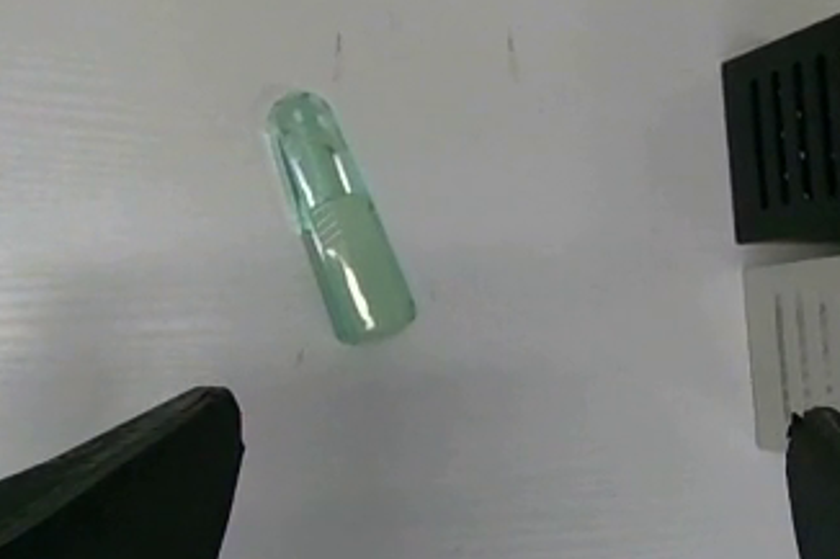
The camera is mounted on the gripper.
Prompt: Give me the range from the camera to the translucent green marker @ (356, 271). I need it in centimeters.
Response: about 33.2 centimeters

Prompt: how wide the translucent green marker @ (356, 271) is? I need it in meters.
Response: about 0.025 meters

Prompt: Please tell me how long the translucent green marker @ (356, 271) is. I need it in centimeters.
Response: about 8.6 centimeters

